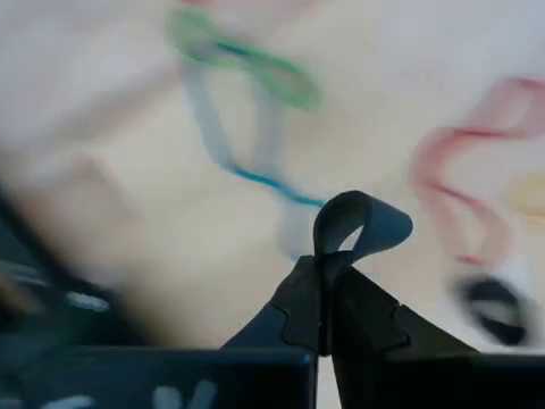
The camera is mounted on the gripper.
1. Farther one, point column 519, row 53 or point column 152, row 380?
point column 519, row 53
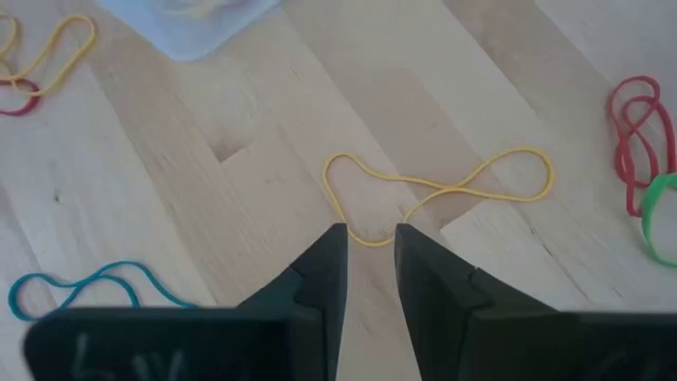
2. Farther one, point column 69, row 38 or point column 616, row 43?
point column 69, row 38
